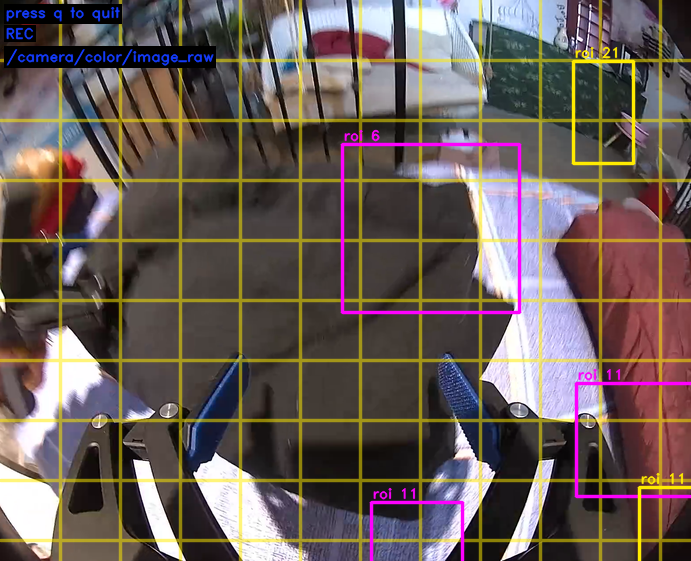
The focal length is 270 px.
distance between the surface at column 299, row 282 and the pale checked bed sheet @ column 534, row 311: 9 inches.
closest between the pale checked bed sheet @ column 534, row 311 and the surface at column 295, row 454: The surface at column 295, row 454.
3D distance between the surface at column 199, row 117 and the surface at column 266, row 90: 19 inches.
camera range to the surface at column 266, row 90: 41 inches.
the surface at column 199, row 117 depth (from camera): 29 inches.
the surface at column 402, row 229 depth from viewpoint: 9 inches.
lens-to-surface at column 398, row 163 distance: 33 inches.
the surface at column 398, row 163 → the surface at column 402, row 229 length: 28 inches.
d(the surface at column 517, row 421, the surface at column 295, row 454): 6 inches.
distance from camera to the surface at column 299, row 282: 8 inches.
